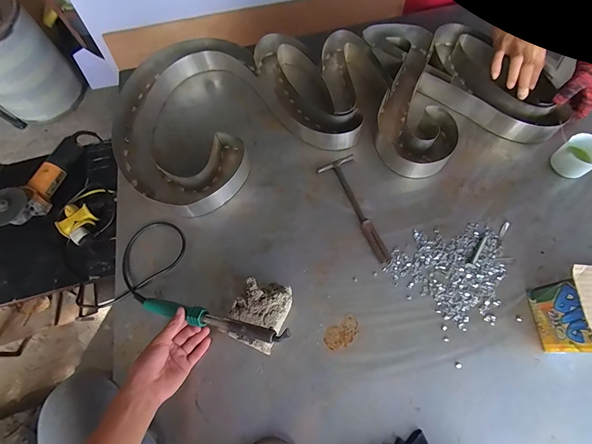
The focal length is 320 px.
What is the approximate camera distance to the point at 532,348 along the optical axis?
519 millimetres

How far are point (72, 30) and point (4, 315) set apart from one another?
1.35m

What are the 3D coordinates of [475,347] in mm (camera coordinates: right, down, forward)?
(286, 201, 518)

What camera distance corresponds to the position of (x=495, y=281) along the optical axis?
0.56 m

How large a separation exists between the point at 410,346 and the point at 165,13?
6.362 feet

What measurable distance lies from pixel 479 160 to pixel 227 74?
0.58 m

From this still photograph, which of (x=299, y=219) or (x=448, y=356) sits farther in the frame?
(x=299, y=219)

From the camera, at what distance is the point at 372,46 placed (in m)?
0.73

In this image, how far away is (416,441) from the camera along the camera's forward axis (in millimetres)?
467

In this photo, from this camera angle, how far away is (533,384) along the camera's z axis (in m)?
0.50

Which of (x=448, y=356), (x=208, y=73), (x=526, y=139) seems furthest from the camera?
(x=208, y=73)

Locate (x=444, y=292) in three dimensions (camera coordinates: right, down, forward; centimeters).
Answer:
(25.2, 12.0, 55.0)

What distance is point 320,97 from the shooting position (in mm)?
699

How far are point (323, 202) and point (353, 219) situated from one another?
0.07 meters

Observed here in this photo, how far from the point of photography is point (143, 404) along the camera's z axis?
425 mm

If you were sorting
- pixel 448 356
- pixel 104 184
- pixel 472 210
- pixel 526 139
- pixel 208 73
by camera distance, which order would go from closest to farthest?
pixel 448 356
pixel 472 210
pixel 526 139
pixel 208 73
pixel 104 184

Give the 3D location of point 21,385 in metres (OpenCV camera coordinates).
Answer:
(-1.098, 0.655, 1.302)

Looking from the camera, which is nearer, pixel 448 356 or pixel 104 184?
pixel 448 356

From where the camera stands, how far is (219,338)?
0.54 metres

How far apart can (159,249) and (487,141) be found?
0.69m

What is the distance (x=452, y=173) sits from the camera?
64.0 centimetres

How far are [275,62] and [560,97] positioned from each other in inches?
23.35

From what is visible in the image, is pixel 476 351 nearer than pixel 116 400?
No
